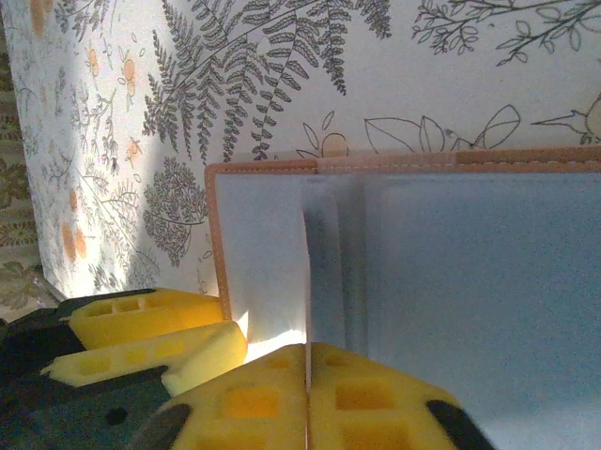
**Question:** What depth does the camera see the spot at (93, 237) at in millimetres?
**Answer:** 297

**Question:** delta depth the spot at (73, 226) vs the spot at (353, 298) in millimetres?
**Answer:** 220

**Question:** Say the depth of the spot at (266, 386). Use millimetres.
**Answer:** 70

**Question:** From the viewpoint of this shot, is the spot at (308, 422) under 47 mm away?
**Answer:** no

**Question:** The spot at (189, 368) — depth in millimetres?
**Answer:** 118

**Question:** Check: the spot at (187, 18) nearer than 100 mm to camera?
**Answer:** no

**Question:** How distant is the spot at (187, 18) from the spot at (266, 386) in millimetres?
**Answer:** 156

